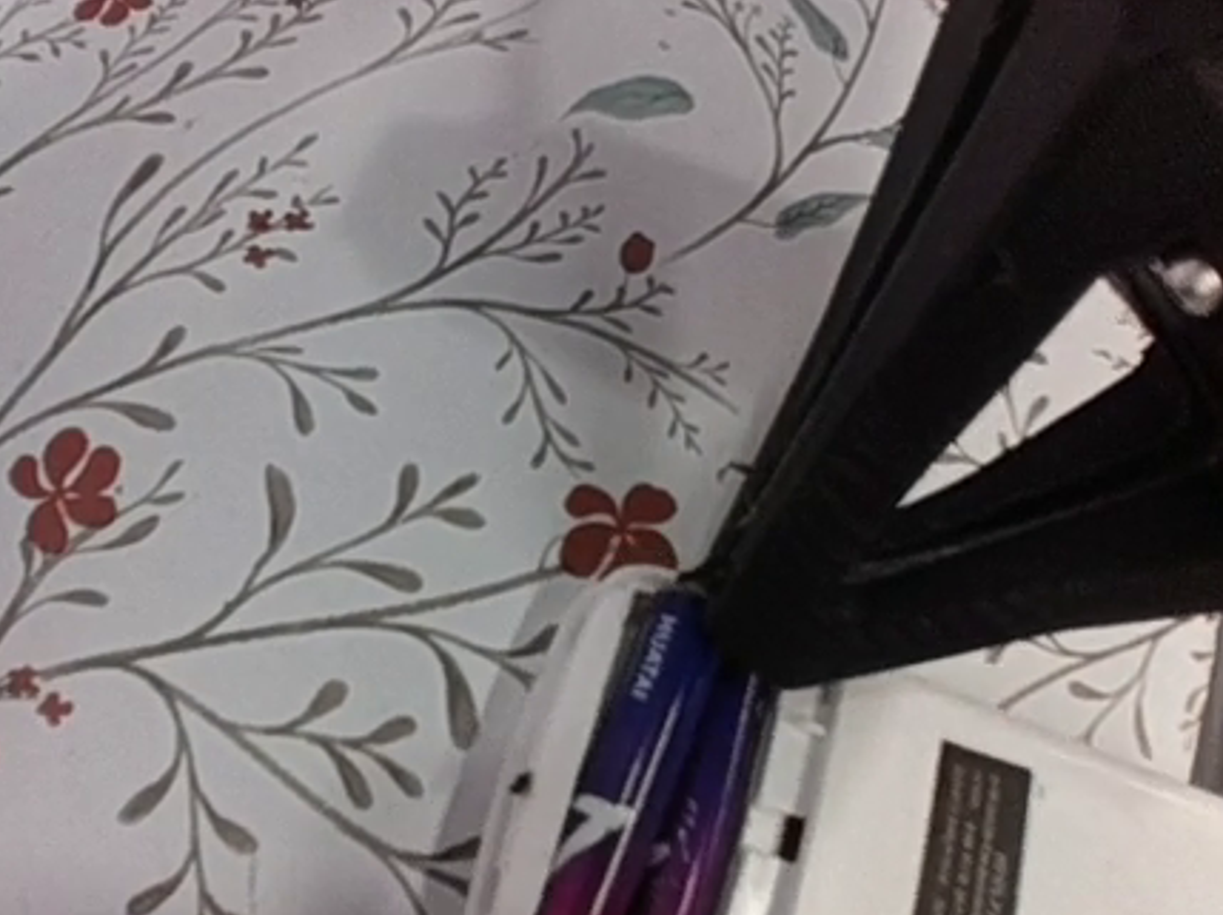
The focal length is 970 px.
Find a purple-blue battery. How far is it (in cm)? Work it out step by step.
Location: (631, 776)
Opposite edges: (582, 764), (674, 793)
Size in pixels = sqrt((674 - 582)^2 + (793 - 764)^2) = 96 px
Physical size ≈ 1.1 cm
Depth = focal length * physical size / size in pixels = 970 * 1.1 / 96 = 11.1 cm
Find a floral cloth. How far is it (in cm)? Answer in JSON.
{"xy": [277, 249], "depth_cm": 13.0}
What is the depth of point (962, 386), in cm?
7.8
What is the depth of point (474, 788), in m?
0.11
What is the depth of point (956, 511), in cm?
10.7
